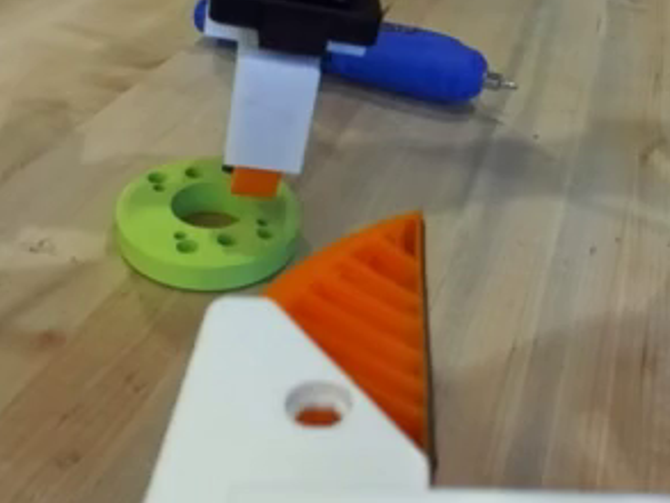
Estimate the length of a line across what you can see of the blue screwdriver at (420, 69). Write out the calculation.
Actual size ≈ 4.4 cm
Edges: (414, 96), (430, 32)
Size in pixels = √((430 - 414)² + (96 - 32)²) = 66 px
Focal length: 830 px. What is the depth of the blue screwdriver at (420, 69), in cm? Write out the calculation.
Depth = focal length × actual size / size in pixels = 830 × 4.4 / 66 = 55.3 cm
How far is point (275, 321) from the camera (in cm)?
12.7
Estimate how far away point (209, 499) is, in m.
0.095
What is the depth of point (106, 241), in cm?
40.9
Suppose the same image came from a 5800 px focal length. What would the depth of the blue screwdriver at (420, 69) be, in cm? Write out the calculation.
Depth = focal length × actual size / size in pixels = 5800 × 4.4 / 66 = 386.7 cm
